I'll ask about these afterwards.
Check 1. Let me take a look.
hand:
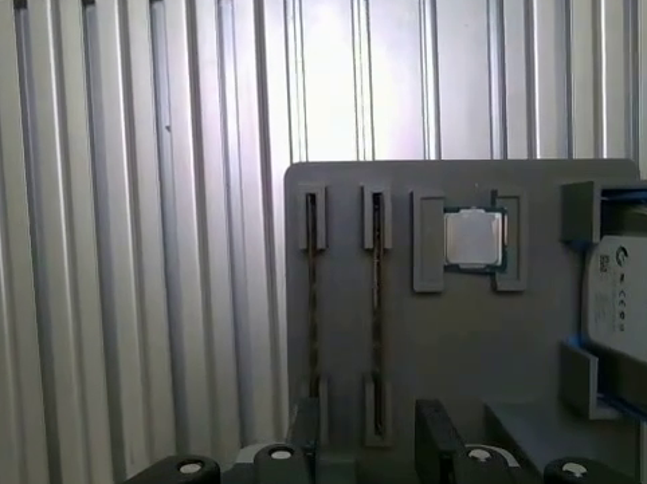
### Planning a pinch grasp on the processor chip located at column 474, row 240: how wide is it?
3.2 cm

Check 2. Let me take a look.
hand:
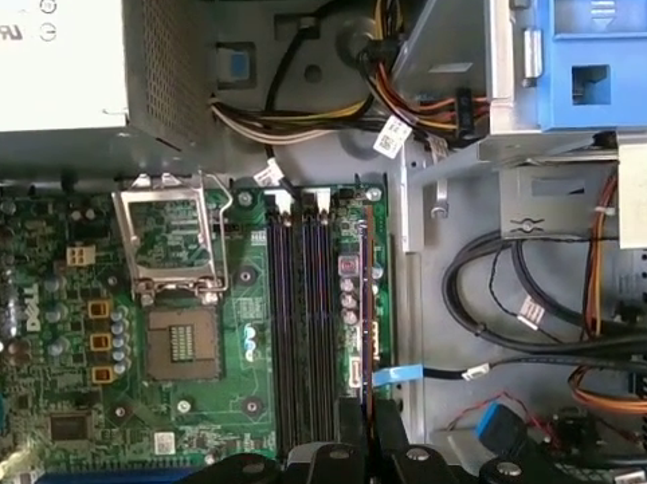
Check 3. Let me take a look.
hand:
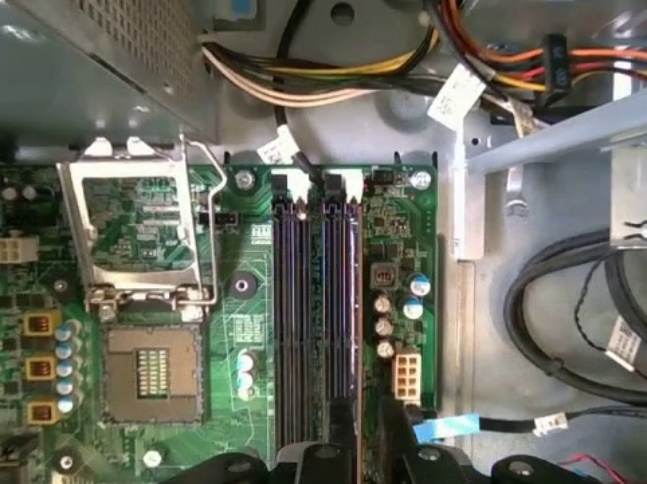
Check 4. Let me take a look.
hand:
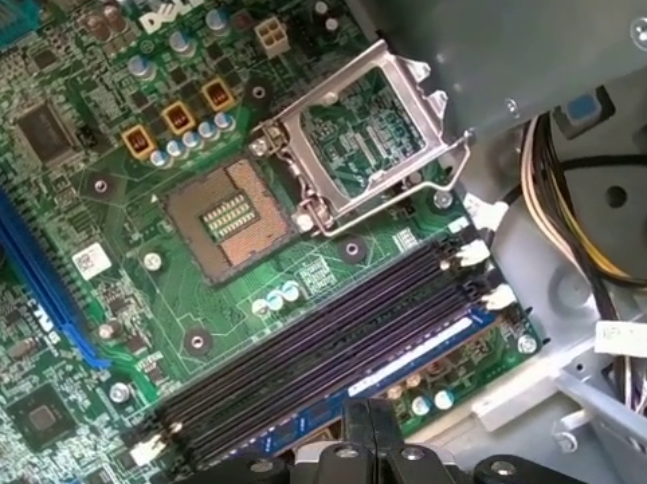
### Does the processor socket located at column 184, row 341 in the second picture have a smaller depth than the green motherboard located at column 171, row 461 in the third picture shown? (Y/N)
N

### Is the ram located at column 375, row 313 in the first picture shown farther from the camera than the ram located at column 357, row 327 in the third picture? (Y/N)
Y

